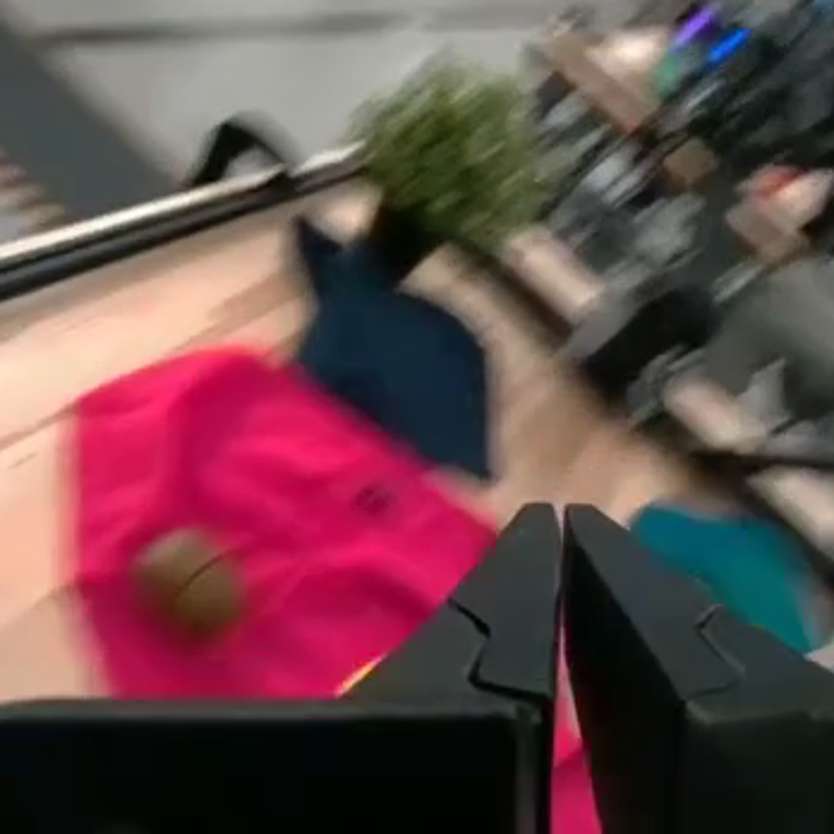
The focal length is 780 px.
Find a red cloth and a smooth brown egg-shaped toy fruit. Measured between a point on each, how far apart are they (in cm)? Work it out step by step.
Red cloth: at (221, 451), depth ≈ 54.6 cm
Smooth brown egg-shaped toy fruit: at (185, 573), depth ≈ 43.1 cm
Offset in the image plane ≈ 6.5 cm
Depth offset = 54.6 - 43.1 = 11.5 cm
Distance = √(offset in the image plane² + depth offset²) = √(6.5² + 11.5²) = 13.2 cm
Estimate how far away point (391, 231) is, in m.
0.758
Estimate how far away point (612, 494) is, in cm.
78.1
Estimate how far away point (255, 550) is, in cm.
50.2
